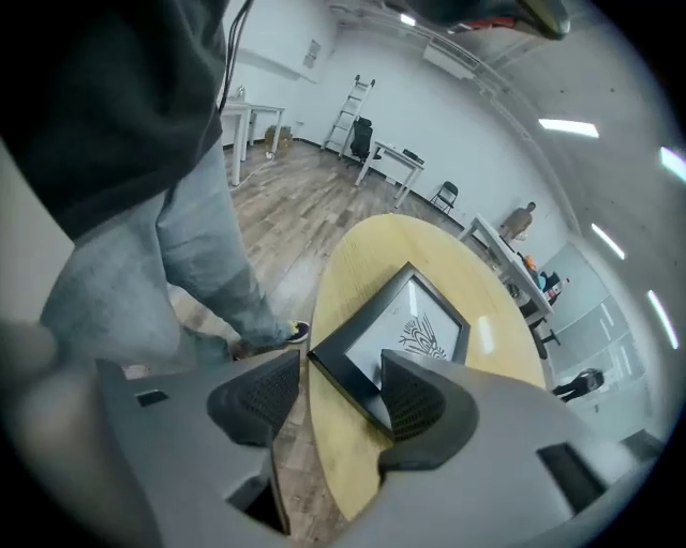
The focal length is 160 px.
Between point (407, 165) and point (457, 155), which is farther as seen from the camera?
point (457, 155)

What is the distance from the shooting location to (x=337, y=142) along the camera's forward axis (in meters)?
3.248

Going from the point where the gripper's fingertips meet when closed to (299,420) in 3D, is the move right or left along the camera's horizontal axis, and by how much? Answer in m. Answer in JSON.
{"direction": "left", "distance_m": 0.175}

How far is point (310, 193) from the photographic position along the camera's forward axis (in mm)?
1755

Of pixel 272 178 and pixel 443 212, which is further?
pixel 443 212

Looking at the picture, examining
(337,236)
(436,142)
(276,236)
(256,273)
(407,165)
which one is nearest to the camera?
(256,273)

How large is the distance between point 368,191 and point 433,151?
7.022 feet

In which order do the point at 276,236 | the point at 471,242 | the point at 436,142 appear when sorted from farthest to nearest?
the point at 471,242, the point at 436,142, the point at 276,236

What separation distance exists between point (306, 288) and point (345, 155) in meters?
3.782

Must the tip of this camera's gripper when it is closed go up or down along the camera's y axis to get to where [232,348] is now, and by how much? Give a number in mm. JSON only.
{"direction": "down", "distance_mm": 296}

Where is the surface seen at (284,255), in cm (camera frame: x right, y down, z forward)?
(-38.7, -11.2, 107.9)

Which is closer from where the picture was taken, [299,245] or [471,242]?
[299,245]

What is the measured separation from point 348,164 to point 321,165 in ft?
3.461

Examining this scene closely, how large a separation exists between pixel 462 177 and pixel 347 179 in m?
2.861

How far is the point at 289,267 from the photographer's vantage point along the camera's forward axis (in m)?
1.038

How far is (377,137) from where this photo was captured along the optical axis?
301.2cm

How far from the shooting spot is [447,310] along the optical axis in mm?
174

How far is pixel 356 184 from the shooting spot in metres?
2.459

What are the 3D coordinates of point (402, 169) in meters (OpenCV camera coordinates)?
(1.452, -2.404, 3.317)

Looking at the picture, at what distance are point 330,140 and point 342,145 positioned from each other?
0.296m

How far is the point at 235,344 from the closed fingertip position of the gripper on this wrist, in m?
0.759

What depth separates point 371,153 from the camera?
2.128m

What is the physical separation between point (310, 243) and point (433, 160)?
3.736 metres

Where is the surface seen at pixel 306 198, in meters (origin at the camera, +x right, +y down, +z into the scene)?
(-0.376, -0.791, 1.646)

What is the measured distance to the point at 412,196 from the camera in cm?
354.1

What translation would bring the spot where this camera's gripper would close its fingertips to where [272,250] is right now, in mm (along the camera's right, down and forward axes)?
(-461, -194, 956)

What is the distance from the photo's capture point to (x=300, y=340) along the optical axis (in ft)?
2.484
